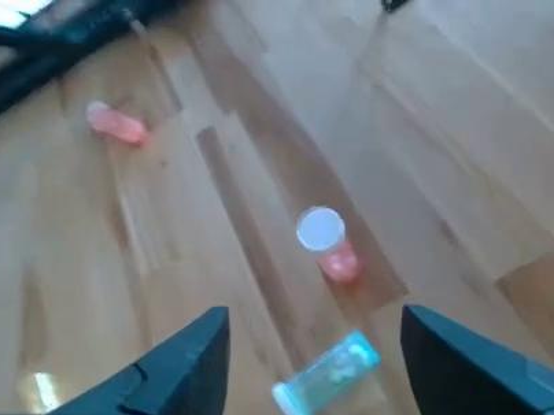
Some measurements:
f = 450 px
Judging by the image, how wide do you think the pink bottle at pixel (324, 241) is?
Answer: 2.0 cm
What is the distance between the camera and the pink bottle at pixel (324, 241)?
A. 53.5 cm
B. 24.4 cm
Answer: B. 24.4 cm
